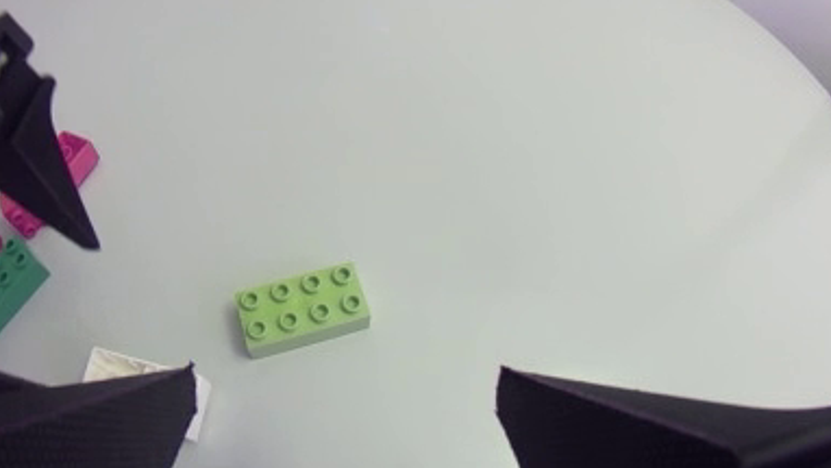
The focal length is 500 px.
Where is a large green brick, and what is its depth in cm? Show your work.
Location: (296, 312)
Edges: (243, 325), (362, 294)
Size in the image = √((362 - 243)² + (325 - 294)²) = 123 px
Physical size ≈ 6.0 cm
Distance = focal length · physical size / size in the image = 500 · 6.0 / 123 = 24.4 cm
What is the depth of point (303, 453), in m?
0.226
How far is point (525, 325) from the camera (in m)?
0.257
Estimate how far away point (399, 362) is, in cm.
24.8
